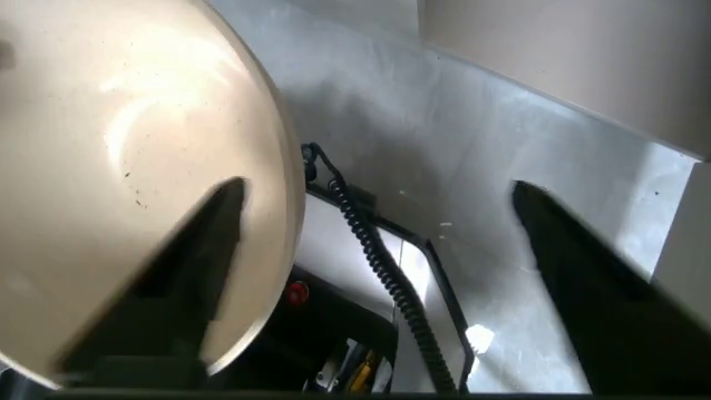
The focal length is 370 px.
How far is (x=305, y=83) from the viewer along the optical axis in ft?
2.18

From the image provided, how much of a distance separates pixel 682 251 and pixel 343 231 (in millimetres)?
411

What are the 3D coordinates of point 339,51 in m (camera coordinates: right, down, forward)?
(-0.029, -0.265, 0.649)

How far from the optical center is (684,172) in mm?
567

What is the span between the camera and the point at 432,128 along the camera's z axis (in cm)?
63.3

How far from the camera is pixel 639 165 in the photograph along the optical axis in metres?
0.58

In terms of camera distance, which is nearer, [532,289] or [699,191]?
[699,191]

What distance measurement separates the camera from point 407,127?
25.19 inches

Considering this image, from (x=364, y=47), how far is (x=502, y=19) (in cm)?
25.9

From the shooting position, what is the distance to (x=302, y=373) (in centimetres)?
48.0

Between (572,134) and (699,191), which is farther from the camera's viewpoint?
(572,134)

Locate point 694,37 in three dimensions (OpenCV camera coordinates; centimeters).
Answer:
(38.2, -18.3, 40.9)

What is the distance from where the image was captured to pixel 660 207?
1.892 ft

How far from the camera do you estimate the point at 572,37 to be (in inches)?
17.00

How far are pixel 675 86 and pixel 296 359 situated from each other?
22.34 inches

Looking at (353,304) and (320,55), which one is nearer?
(353,304)

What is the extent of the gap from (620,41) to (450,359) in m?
0.42

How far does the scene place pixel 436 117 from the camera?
63.0cm

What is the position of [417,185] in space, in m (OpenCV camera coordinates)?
(0.109, -0.026, 0.645)

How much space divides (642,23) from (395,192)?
39.9 centimetres

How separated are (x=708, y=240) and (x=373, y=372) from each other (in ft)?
1.49
